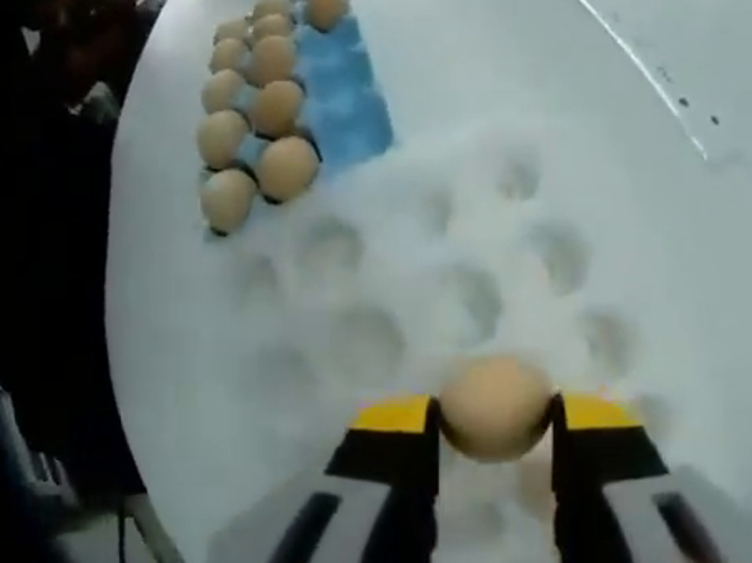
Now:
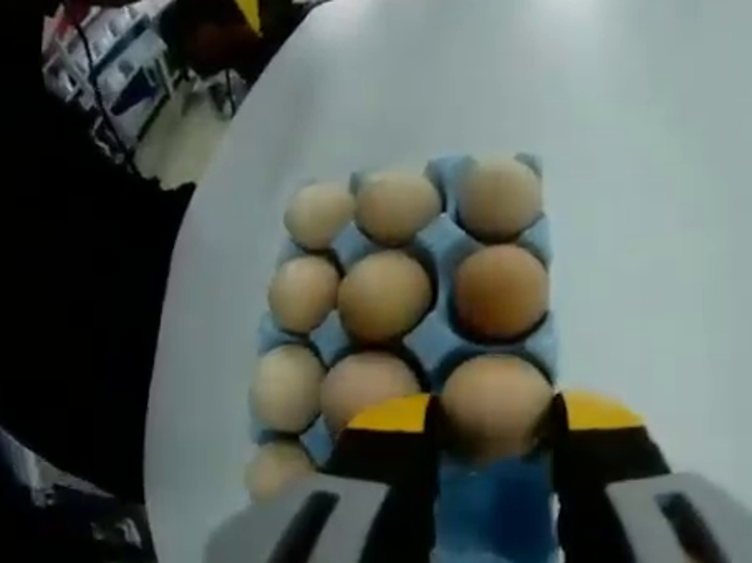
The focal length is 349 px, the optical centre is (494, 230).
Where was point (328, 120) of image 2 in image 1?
hidden
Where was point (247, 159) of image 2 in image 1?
[257, 465]
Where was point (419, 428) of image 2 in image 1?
on the gripper
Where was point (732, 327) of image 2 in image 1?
out of view
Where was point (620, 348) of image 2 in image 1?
out of view
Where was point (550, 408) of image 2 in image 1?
on the gripper
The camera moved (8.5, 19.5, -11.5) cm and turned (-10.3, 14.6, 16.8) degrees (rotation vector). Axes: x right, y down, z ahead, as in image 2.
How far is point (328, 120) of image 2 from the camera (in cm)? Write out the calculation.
Same point in image 1: hidden, so can't triangulate
Depth by eye ≈ 24.2 cm
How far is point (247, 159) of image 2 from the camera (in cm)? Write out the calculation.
Same point in image 1: (257, 465)
Lens distortion: too large to triangulate
Depth by eye ≈ 22.7 cm
